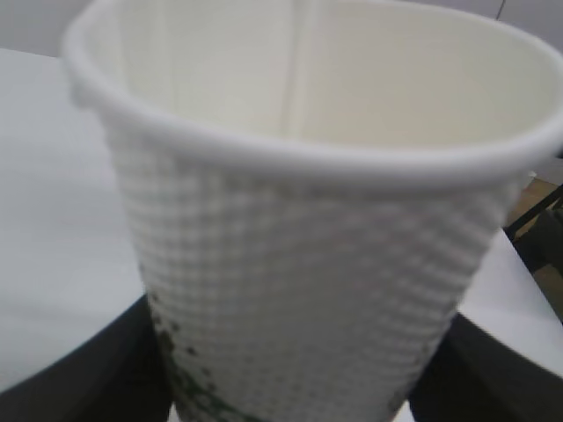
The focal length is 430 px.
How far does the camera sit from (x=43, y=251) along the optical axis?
27.3cm

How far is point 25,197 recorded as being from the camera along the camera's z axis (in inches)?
12.29

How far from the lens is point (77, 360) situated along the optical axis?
2.79 inches

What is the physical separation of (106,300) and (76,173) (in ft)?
0.461

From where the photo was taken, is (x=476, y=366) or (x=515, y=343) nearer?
(x=476, y=366)

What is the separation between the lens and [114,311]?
243 mm

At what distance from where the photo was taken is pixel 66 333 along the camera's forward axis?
0.227 meters

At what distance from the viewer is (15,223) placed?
0.287 metres

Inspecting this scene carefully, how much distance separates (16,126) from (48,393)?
39.7cm

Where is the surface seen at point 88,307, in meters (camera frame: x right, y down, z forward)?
(-0.108, 0.062, 0.244)

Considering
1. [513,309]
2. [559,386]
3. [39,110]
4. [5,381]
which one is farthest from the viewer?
[39,110]

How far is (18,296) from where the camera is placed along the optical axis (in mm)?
239

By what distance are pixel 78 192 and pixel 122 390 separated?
289 millimetres

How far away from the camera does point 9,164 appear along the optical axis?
34.1cm

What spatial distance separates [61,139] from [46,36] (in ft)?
0.791

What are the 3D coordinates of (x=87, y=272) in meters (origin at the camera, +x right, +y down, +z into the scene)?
(-0.118, 0.046, 0.265)

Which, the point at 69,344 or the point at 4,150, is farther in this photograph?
the point at 4,150
